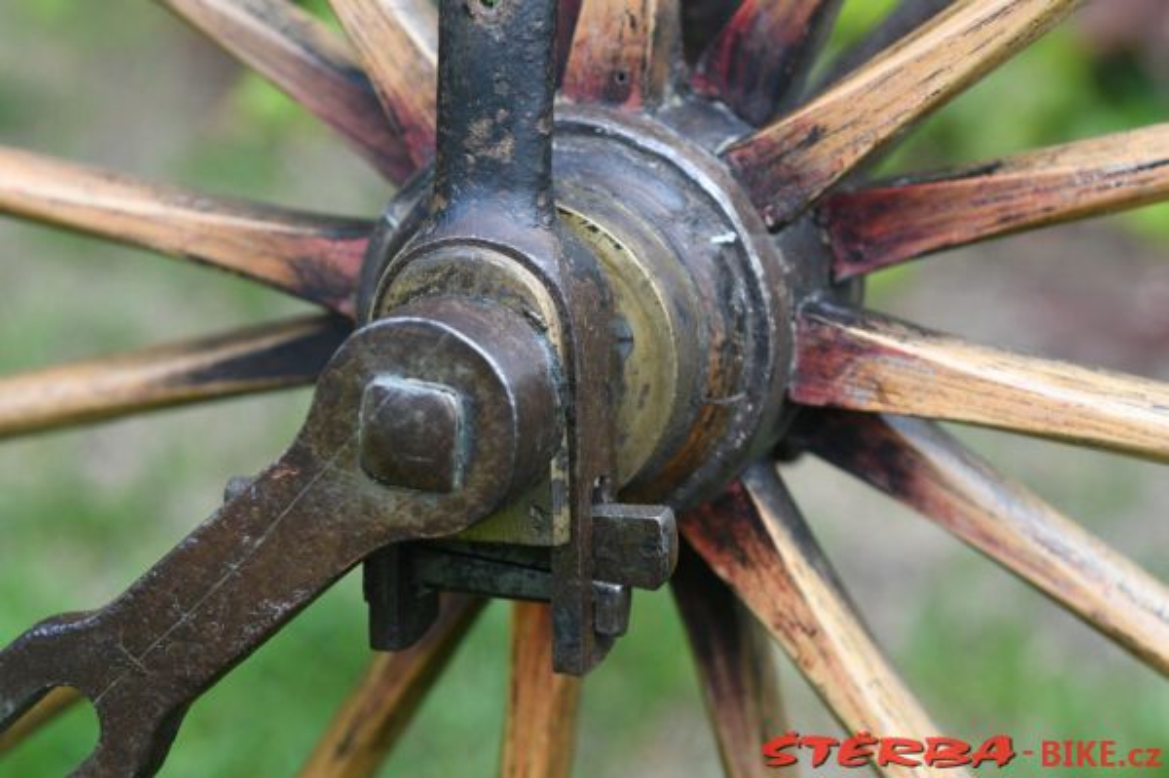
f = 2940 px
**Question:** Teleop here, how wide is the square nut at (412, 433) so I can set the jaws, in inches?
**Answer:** That'd be about 1 inch.

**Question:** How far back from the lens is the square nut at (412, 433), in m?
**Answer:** Around 0.58 meters.

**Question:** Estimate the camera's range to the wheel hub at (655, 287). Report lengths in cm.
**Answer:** It's 64 centimeters away.

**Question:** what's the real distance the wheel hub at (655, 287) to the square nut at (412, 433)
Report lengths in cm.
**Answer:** Approximately 8 centimeters.

